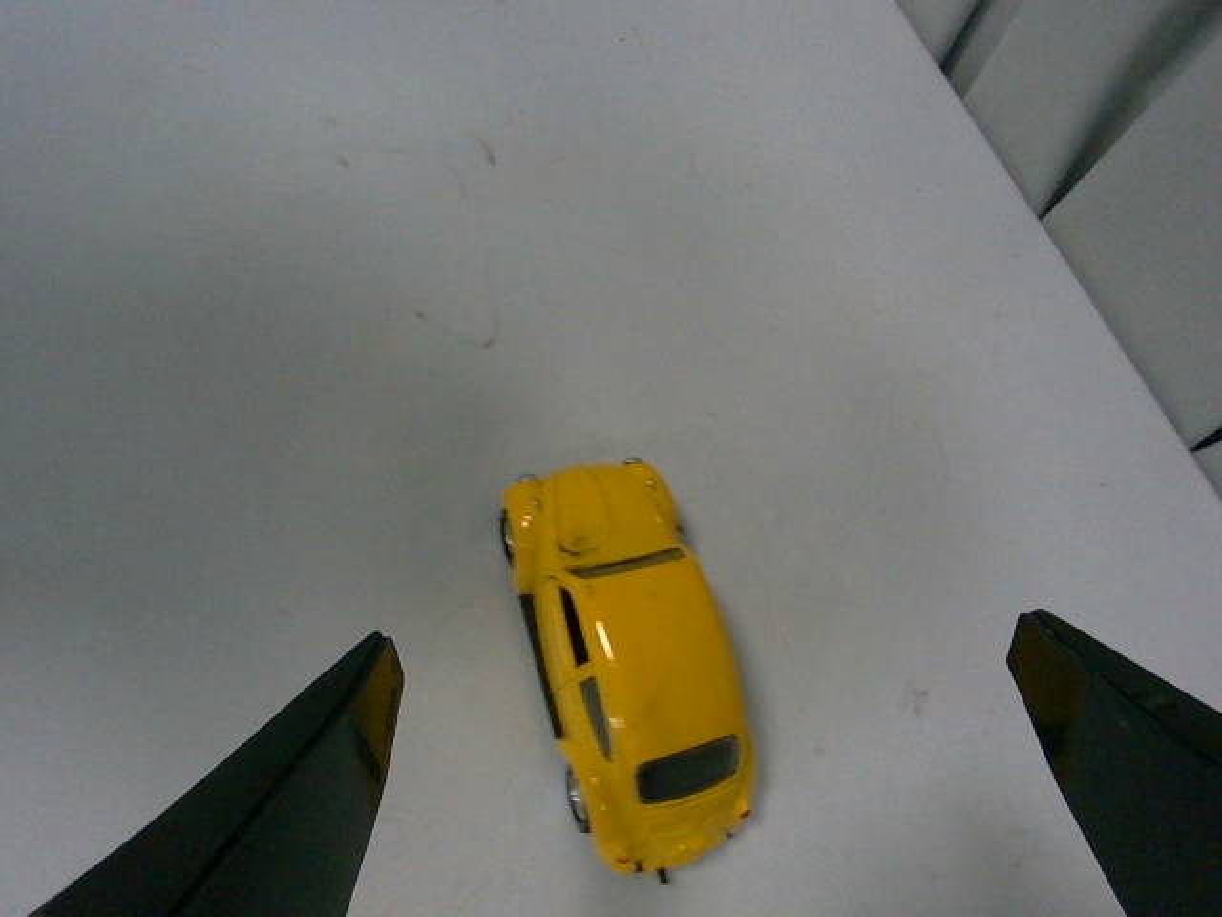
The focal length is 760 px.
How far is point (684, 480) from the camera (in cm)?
24.7
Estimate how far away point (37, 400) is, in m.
0.204
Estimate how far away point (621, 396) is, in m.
0.255
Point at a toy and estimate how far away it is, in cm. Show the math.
Location: (627, 660)
Endpoints: (585, 465), (686, 863)
Span in pixels = √((686 - 585)² + (863 - 465)²) = 411 px
Real span ≈ 10.2 cm
Distance from the camera = focal length × real span / span in pixels = 760 × 10.2 / 411 = 18.9 cm
